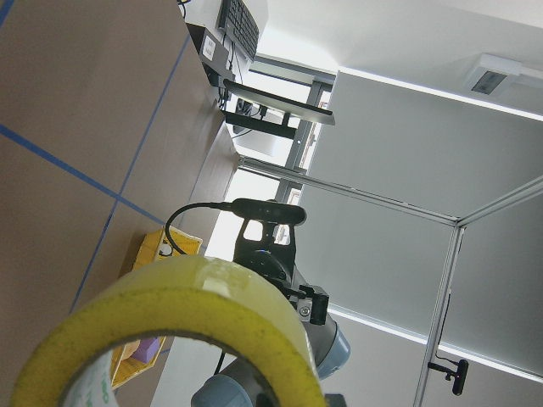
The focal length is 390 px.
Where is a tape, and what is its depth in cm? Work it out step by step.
Pixel: (209, 300)
Edges: (53, 331), (305, 331)
Size in pixels = 305 - 53 = 252 px
Real size ≈ 8.4 cm
Depth = focal length × real size / size in pixels = 390 × 8.4 / 252 = 13.0 cm
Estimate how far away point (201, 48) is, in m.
1.044
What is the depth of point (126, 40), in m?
0.664
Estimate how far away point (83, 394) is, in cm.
13.5
